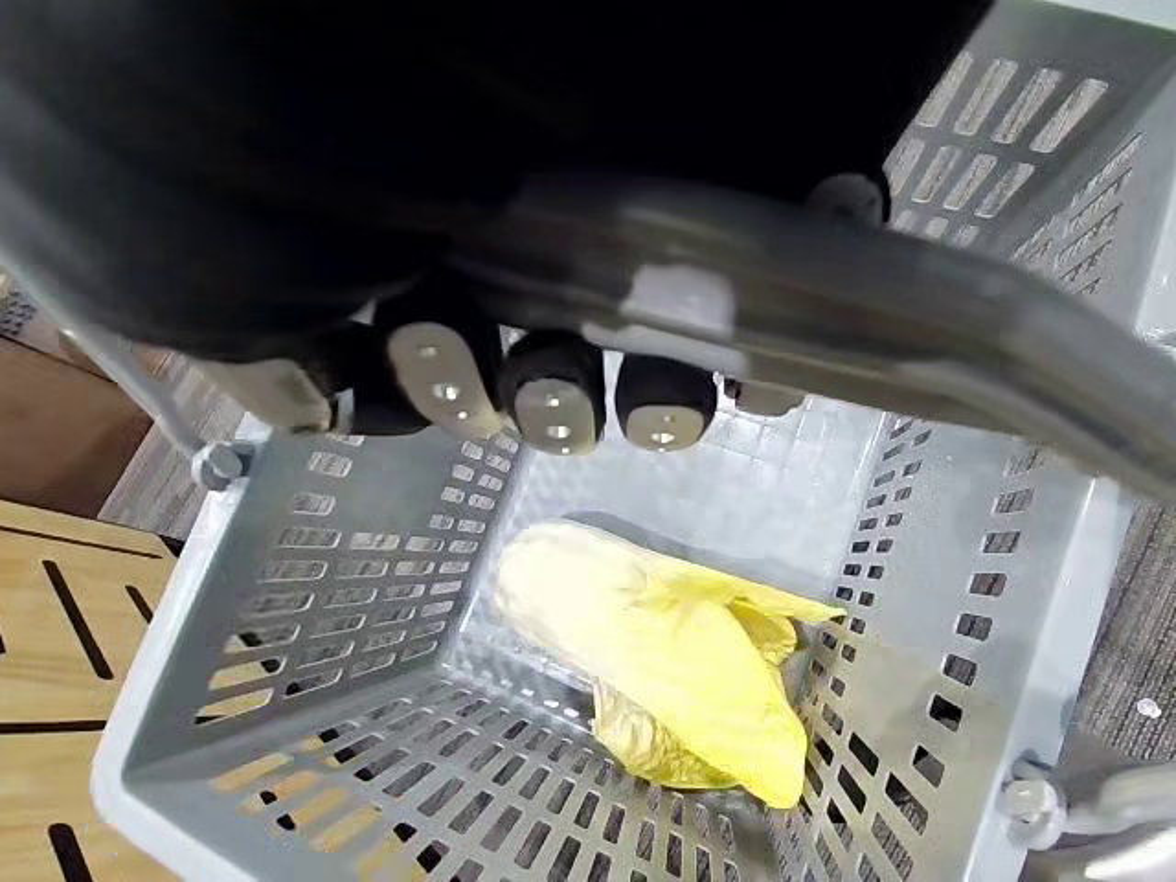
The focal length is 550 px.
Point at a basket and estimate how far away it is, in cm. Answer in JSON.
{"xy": [333, 715], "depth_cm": 27.1}
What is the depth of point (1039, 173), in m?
0.211
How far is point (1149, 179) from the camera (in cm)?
15.2
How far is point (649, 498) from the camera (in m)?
0.356
